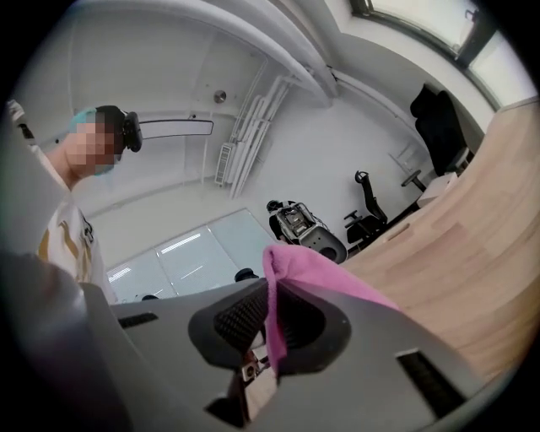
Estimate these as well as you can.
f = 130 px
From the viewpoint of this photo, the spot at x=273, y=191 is 2.75 meters away.
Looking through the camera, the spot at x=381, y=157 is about 1.35 meters away.
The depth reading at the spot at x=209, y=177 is 3.03 meters.
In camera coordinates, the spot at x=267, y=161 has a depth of 2.60 meters.
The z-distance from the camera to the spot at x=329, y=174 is 1.92 meters.
